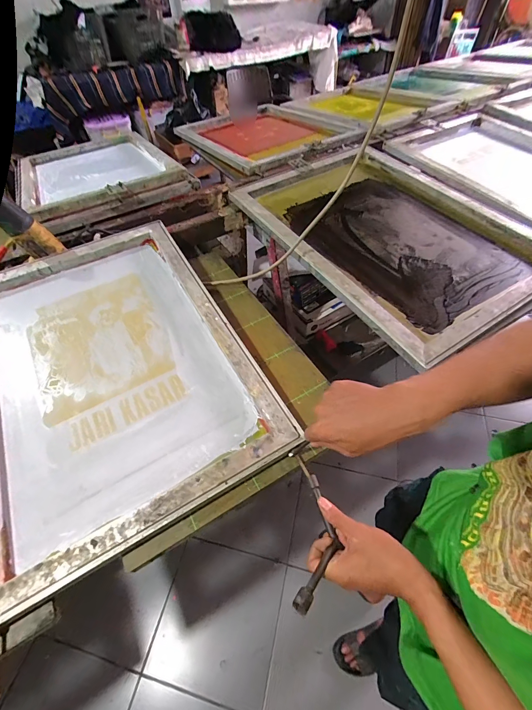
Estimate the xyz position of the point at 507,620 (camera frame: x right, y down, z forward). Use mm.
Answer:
(191, 210, 244)

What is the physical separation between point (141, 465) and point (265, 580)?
998mm

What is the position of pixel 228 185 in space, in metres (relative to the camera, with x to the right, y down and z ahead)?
(-0.125, -0.567, 1.035)

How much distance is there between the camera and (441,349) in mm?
576

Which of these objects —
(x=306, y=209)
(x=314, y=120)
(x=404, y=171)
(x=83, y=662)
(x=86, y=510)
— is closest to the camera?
(x=86, y=510)

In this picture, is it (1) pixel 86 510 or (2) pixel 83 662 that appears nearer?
(1) pixel 86 510

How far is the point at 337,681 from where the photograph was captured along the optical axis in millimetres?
1012

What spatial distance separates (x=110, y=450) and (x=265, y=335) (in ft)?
1.174

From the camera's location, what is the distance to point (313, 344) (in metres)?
1.569

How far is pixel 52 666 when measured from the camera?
109.7 cm

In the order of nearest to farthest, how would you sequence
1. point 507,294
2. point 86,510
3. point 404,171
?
point 86,510, point 507,294, point 404,171

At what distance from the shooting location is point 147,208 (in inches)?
38.13

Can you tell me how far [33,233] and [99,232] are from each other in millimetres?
169

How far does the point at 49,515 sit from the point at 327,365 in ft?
4.198

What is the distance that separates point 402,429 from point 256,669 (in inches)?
47.62

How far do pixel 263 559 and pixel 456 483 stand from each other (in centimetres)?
101.7

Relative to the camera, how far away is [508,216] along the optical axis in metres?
0.836

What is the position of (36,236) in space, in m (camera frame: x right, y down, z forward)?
(-0.575, -0.298, 0.776)

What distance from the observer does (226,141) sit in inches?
69.87

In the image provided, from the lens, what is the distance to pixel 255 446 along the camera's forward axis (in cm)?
47.7

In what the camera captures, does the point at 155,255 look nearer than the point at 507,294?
No

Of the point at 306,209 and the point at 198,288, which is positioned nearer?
the point at 198,288

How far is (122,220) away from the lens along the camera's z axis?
0.956 m
